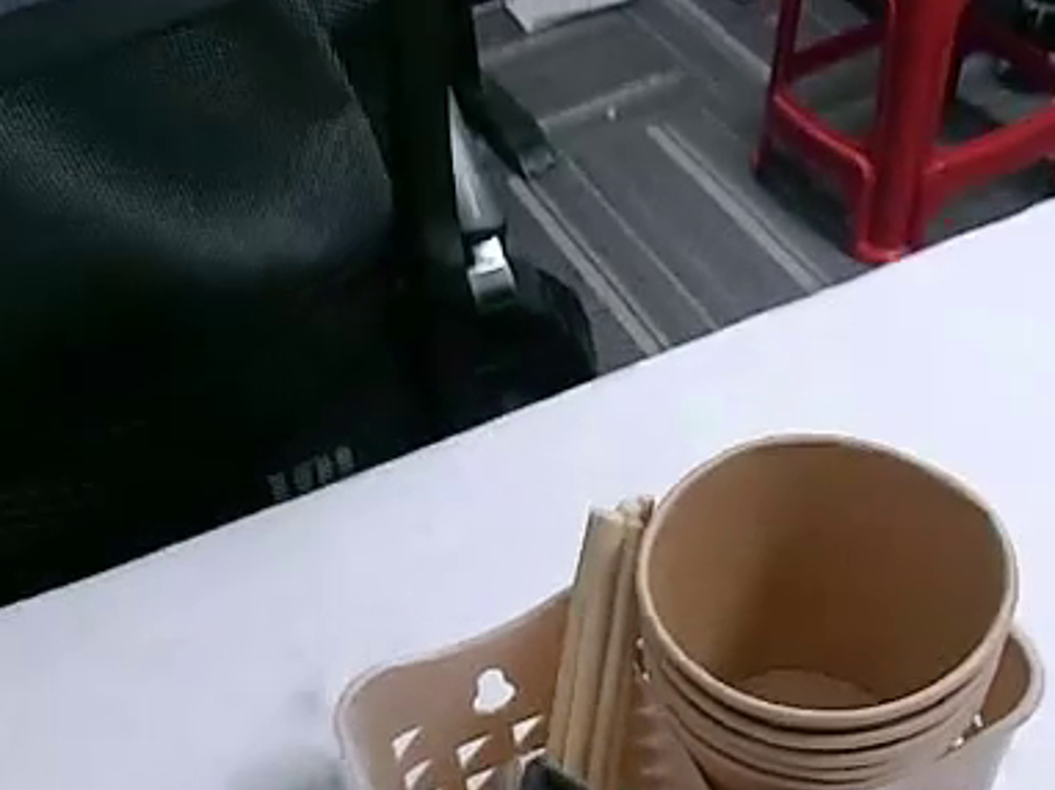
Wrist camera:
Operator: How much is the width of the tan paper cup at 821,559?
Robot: 7.5 centimeters
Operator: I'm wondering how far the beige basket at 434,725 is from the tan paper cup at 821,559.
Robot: 10.3 centimeters
